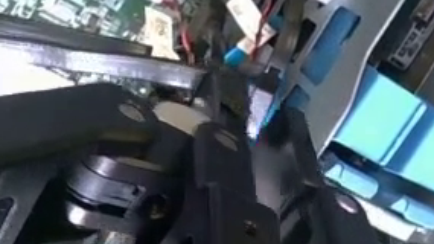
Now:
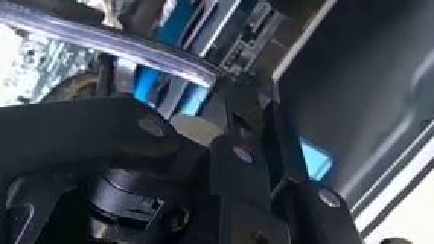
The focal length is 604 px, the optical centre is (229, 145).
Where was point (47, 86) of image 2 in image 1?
hidden
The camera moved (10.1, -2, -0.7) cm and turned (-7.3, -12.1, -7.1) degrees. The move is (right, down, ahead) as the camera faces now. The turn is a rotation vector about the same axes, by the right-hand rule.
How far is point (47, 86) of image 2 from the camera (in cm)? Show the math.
Match in image 1: hidden, so can't triangulate
Depth ~ 33.1 cm
